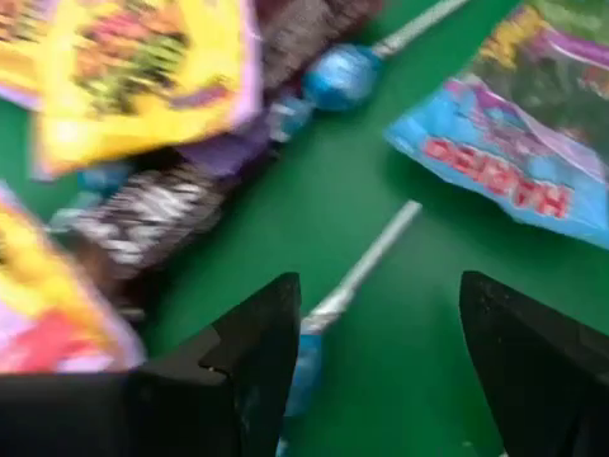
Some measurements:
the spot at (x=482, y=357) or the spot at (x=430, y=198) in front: The spot at (x=482, y=357)
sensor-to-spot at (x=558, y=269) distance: 12.2 centimeters
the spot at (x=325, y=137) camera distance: 14.6 centimeters
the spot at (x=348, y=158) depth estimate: 14.2 centimeters
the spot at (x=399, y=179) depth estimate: 13.8 centimeters
